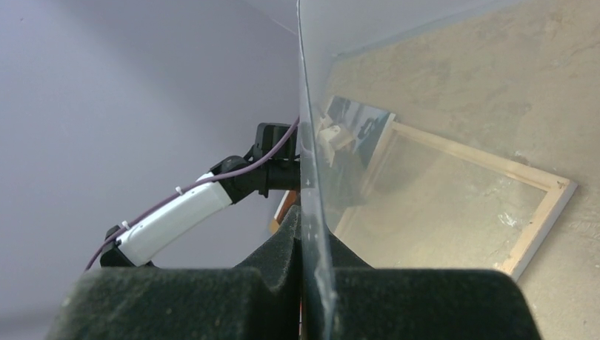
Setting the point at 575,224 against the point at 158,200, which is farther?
the point at 158,200

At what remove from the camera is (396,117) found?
0.65 metres

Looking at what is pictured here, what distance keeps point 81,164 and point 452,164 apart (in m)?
0.78

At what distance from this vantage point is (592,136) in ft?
1.20

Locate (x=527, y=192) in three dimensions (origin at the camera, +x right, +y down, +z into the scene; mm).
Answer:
(295, 29, 405)

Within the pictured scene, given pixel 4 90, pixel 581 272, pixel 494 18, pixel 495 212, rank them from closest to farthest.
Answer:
pixel 581 272, pixel 495 212, pixel 494 18, pixel 4 90

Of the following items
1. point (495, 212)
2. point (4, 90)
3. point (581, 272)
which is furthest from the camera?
point (4, 90)

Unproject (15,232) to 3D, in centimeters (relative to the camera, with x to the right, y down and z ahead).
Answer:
(-61.2, 13.4, 69.5)

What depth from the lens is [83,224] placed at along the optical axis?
29.68 inches

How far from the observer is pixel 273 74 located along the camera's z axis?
93.2 centimetres

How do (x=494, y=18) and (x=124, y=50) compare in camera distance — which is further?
(x=124, y=50)

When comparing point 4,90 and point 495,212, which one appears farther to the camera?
point 4,90

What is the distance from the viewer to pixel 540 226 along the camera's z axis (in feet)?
1.25

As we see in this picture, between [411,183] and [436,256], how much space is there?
0.14m

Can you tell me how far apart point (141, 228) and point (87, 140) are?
383mm

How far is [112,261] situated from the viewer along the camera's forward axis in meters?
0.48

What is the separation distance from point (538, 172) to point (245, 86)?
714 millimetres

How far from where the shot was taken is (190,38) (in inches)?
32.38

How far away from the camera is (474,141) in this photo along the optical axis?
493 mm

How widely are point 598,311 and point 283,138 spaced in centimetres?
45.0

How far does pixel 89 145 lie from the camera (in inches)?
29.33

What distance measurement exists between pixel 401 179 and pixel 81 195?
0.71 meters

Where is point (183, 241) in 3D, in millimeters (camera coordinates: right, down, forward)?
(-314, 194, 868)
